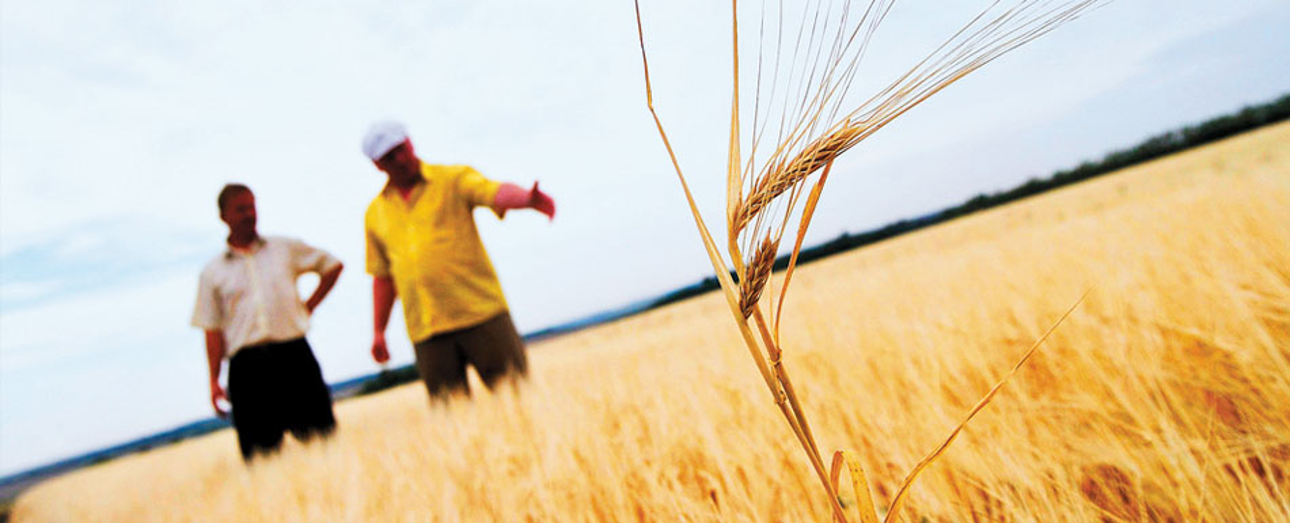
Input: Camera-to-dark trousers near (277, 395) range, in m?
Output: That's 2.7 metres.
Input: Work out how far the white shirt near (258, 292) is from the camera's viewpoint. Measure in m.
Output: I'd say 2.7 metres.
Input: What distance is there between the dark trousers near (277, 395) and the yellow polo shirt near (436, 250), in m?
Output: Estimated: 1.0 metres.
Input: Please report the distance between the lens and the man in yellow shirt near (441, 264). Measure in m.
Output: It's about 2.6 metres away.
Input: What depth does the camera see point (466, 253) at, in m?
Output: The camera is 2.6 metres from point (466, 253).
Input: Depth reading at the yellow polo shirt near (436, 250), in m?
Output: That's 2.6 metres.
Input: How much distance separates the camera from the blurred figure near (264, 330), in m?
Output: The blurred figure near (264, 330) sits about 2.7 metres away.
